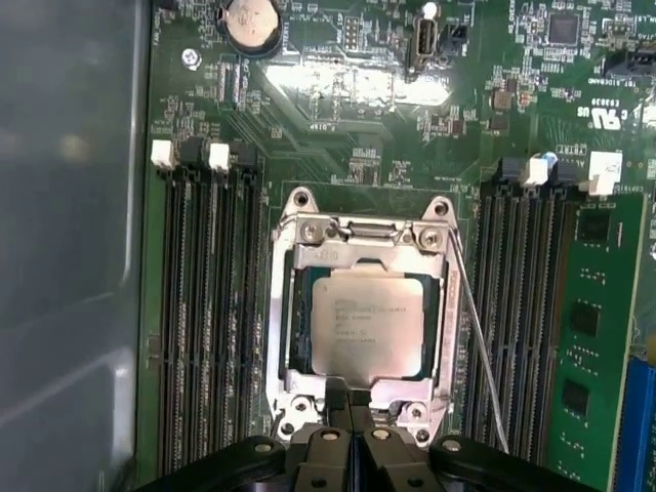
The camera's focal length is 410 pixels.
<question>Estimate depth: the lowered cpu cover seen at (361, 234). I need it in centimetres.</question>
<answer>Roughly 15.7 cm</answer>
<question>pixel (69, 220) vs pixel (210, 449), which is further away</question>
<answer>Pixel (210, 449)</answer>
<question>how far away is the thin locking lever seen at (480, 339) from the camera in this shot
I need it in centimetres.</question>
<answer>Roughly 16.4 cm</answer>
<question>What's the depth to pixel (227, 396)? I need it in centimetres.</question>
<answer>Roughly 16.5 cm</answer>
